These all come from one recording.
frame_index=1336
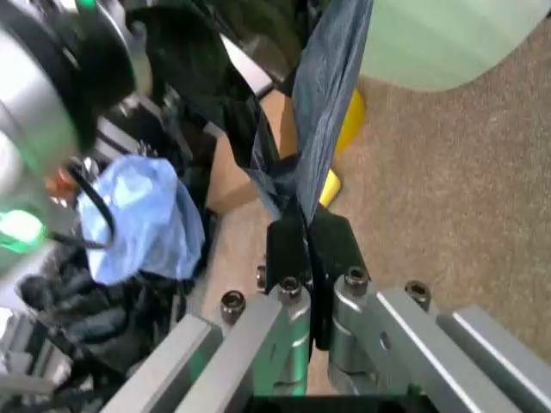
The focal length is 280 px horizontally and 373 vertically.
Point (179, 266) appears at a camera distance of 75.0 centimetres.
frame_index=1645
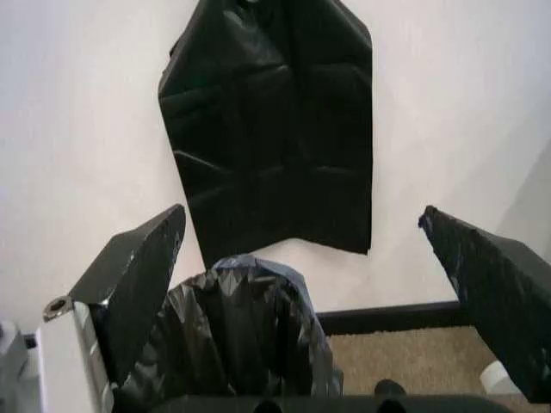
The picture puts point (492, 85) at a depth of 40.1 centimetres.
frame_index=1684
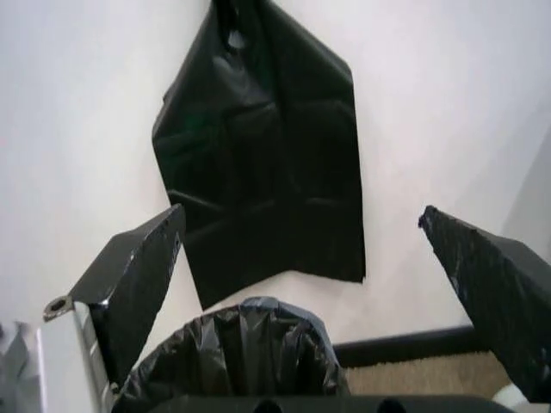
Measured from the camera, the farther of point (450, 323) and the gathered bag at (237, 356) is point (450, 323).
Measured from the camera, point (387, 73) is 40.5 centimetres away.
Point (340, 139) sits 39.6 centimetres from the camera.
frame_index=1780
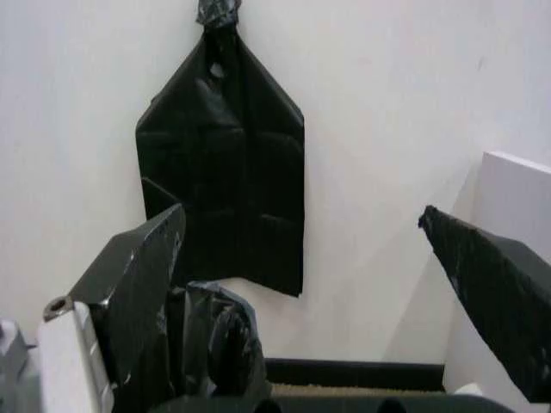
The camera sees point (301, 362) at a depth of 63.9 centimetres.
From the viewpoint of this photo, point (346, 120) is 51.0 centimetres away.
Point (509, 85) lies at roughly 48.1 centimetres from the camera.
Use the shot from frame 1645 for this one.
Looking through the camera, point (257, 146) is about 43.6 centimetres away.
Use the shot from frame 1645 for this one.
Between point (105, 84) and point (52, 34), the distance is 8.3 centimetres.
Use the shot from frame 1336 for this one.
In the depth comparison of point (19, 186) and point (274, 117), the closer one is point (19, 186).
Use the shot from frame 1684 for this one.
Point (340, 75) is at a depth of 36.8 centimetres.
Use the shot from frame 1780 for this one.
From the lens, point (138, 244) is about 8.5 centimetres away.
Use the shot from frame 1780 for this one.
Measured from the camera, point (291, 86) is 50.0 centimetres away.
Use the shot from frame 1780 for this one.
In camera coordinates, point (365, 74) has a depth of 48.9 centimetres.
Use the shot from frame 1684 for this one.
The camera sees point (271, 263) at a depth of 50.4 centimetres.
